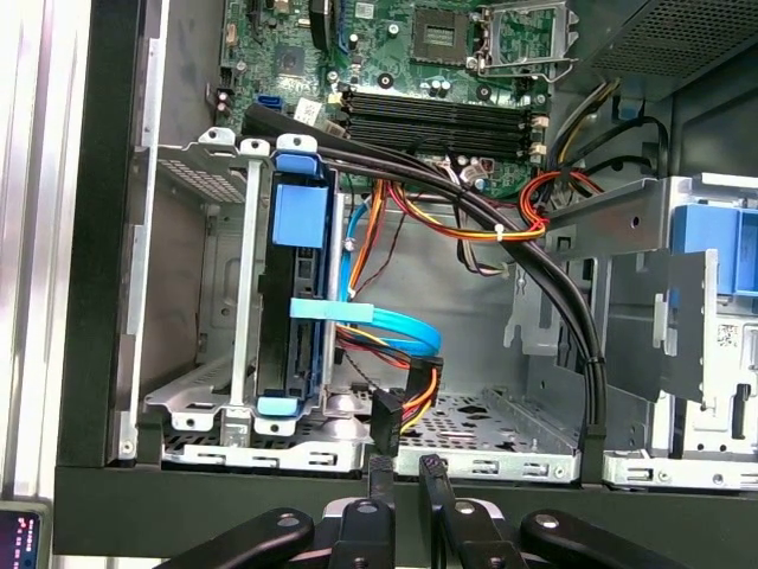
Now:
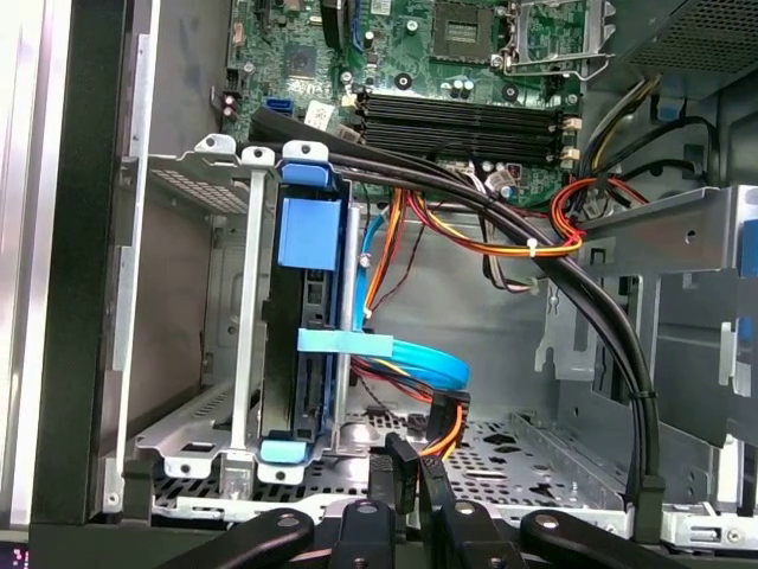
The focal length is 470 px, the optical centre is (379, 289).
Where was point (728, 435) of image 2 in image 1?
[662, 391]
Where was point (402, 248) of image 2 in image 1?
[383, 235]
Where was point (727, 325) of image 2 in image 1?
[660, 296]
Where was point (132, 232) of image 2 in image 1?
[143, 213]
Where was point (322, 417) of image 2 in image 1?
[311, 382]
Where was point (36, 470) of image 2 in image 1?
[60, 420]
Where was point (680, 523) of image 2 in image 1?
[618, 465]
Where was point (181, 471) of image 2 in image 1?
[187, 424]
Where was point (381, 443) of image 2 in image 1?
[366, 411]
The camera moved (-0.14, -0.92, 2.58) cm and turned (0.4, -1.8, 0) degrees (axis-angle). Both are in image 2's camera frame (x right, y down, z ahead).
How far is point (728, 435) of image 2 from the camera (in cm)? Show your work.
In image 1: (662, 391)
Lens distortion: small
With the camera's turn undone = (662, 391) rotated by (-0.4, 1.8, 0) degrees = (683, 396)
Disparity in x = 683 − 728 = -45 px
Pixels from centre = 683 − 379 = 304 px
Depth = (focal length × move right − pixels from centre × move ahead) ÷ disparity = (470 × (-0.14) − 304 × 2.58) ÷ (-45) = (-65.8 − 784.32) ÷ (-45) = -850.12 ÷ (-45) = 18.9 cm
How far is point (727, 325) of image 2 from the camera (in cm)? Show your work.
In image 1: (660, 296)
Lens distortion: small
With the camera's turn undone = (660, 296) rotated by (-0.4, 1.8, 0) degrees = (680, 299)
Disparity in x = 680 − 727 = -47 px
Pixels from centre = 680 − 379 = 301 px
Depth = (focal length × move right − pixels from centre × move ahead) ÷ disparity = (470 × (-0.14) − 301 × 2.58) ÷ (-47) = (-65.8 − 776.58) ÷ (-47) = -842.38 ÷ (-47) = 17.9 cm
